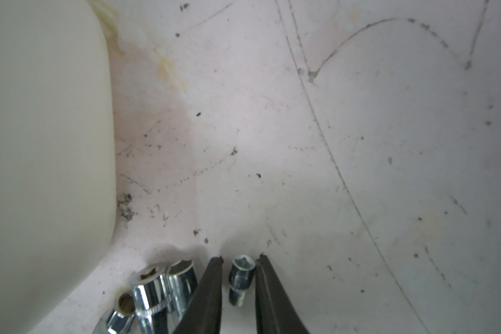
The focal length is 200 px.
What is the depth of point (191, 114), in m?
0.099
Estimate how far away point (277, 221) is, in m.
0.098
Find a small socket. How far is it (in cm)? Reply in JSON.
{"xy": [242, 282], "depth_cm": 9.3}
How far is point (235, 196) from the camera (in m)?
0.099
